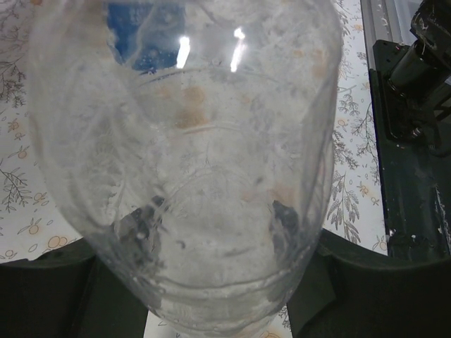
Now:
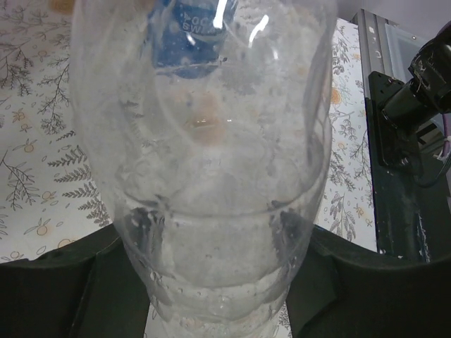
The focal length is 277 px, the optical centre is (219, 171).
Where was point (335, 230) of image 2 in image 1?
[335, 212]
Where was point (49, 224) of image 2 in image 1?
[40, 224]
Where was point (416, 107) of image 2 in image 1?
[425, 70]
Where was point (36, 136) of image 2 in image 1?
[29, 143]
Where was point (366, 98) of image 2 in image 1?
[371, 69]
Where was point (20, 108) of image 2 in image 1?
[15, 119]
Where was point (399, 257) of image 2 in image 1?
[413, 236]
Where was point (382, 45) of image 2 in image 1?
[390, 11]
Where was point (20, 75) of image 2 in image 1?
[15, 88]
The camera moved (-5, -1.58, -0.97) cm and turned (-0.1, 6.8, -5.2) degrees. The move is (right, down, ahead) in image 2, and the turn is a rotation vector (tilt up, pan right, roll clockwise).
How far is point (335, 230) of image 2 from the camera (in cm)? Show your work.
In image 1: (335, 212)
Lens distortion: small
Without the rotation = (335, 212) rotated by (0.1, -6.8, 5.2) degrees = (294, 218)
Parallax in x = 294 − 335 = -41 px
Pixels from centre = 294 − 219 = 75 px
Depth = (focal length × move right − pixels from centre × move ahead) / parallax = (277 × (-5) − 75 × (-0.97)) / (-41) = (-1385 − (-72.75)) / (-41) = -1312.25 / (-41) = 32.0 cm
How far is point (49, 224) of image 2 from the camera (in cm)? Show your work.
In image 1: (40, 224)
Lens distortion: small
Without the rotation = (40, 224) rotated by (0.1, -6.8, 5.2) degrees = (-15, 209)
Parallax in x = -15 − 49 = -64 px
Pixels from centre = -15 − 219 = -234 px
Depth = (focal length × move right − pixels from centre × move ahead) / parallax = (277 × (-5) − (-234) × (-0.97)) / (-64) = (-1385 − 226.98) / (-64) = -1611.98 / (-64) = 25.2 cm
